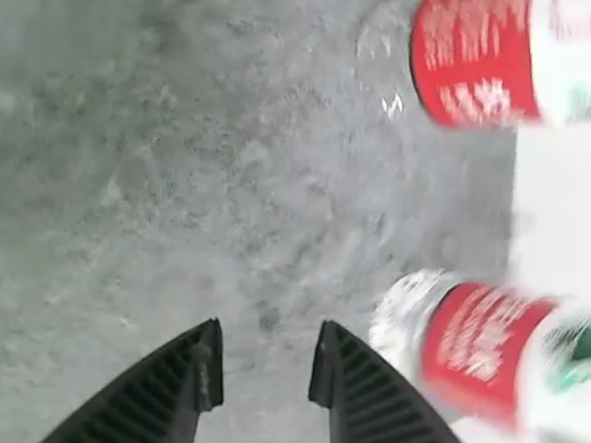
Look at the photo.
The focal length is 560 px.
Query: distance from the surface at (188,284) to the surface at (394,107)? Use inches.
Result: 5.4 in
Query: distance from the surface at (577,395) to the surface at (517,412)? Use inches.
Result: 1.2 in
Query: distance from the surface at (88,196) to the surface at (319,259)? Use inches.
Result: 4.4 in
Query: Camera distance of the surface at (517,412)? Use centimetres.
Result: 24.0 cm
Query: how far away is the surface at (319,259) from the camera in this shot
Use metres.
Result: 0.262 m
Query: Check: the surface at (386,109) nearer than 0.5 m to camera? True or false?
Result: true
